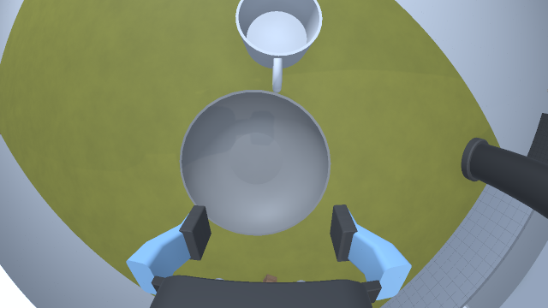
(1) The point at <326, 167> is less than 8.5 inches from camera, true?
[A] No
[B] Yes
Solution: A
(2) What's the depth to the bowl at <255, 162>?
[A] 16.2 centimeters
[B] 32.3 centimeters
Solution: B
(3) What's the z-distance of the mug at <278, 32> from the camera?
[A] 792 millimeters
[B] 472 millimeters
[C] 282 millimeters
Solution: C
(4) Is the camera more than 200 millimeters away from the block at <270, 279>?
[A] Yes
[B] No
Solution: A
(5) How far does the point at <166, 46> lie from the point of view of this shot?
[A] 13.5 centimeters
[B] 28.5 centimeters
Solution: B
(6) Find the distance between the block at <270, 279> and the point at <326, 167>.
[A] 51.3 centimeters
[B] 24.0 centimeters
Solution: B
